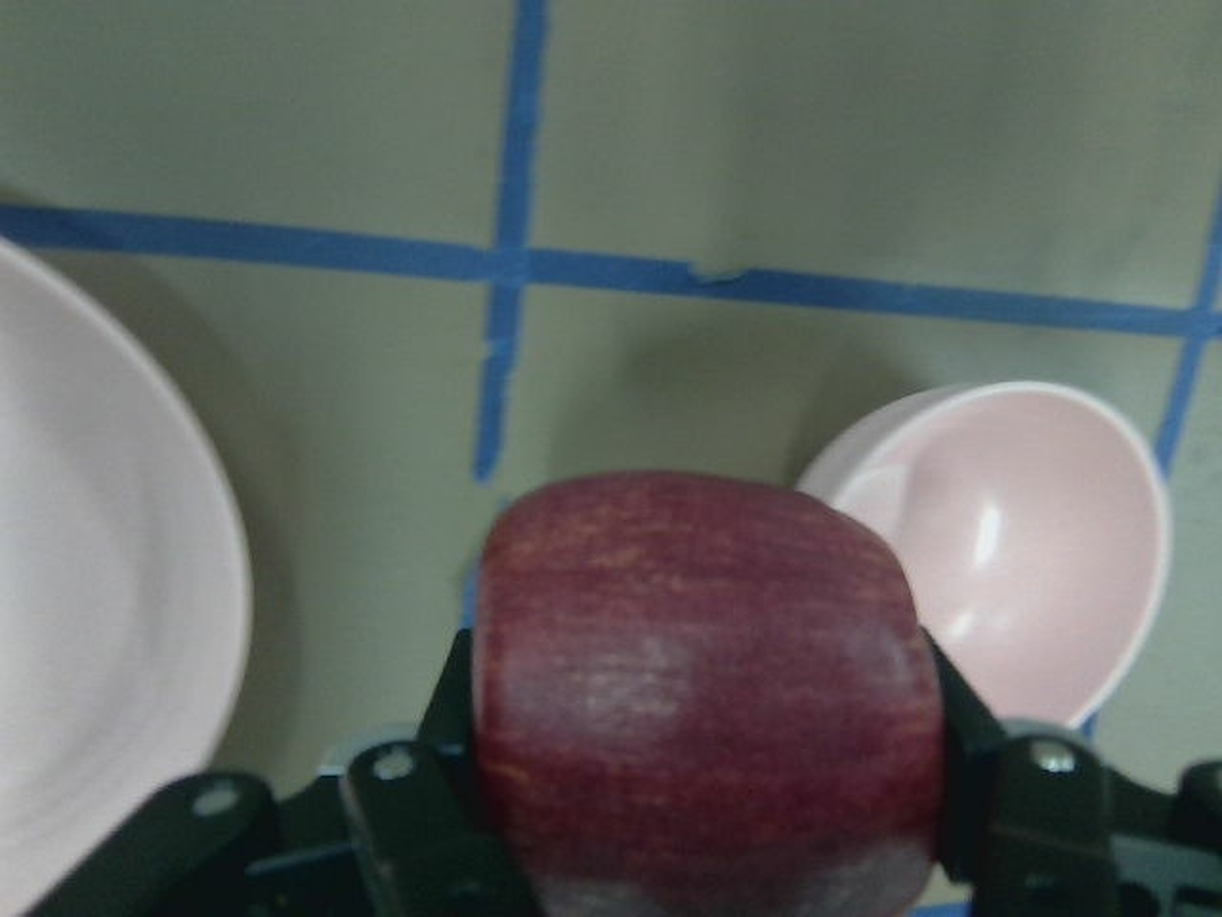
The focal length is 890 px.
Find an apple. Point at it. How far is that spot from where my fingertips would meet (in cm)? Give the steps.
Where the fingertips would meet: pixel (691, 672), depth ≈ 15.9 cm
Apple: pixel (707, 677), depth ≈ 12.3 cm
Forward = object depth − fingertip depth = 12.3 − 15.9 = -3.6 cm
Right of the fingertips ≈ 0.0 cm
Down from the fingertips ≈ -0.8 cm
Distance = √(forward² + right² + down²) = √((-3.6)² + 0.0² + (-0.8)²) = 3.7 cm
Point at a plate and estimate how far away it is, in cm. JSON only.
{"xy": [125, 568], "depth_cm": 23.6}
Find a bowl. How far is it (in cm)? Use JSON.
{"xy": [1016, 495], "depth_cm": 29.6}
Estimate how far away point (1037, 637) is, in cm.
29.3
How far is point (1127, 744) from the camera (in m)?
0.354
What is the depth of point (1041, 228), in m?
0.284
